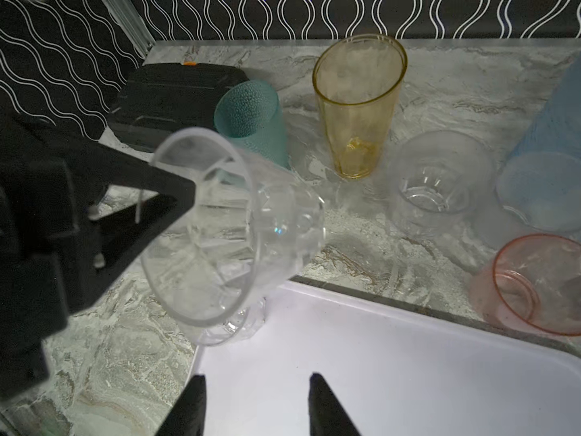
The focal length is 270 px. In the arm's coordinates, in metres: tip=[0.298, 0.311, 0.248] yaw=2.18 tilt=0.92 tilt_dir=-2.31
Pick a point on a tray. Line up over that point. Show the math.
Tray: at (427, 398)
Spot straight below the gripper: (319, 377)
Error right in the picture ≈ 0.102 m
Error up in the picture ≈ -0.016 m
Picture right, in the arm's axes = (cos(yaw), sin(yaw)) = (cos(2.18), sin(2.18)) = (-0.572, 0.820)
Picture up, in the arm's axes = (-sin(yaw), cos(yaw)) = (-0.820, -0.572)
Move = error right × picture right + error up × picture up = 0.102 × (-0.572, 0.820) + (-0.016) × (-0.820, -0.572) = (-0.045, 0.093) m
New position = tip + move = (0.298, 0.311) + (-0.045, 0.093) = (0.253, 0.404) m
Length of the move = √((-0.045)² + 0.093²) = 0.103 m
Lined up already (within 0.02 m)? 0.103 ≥ 0.02, so no
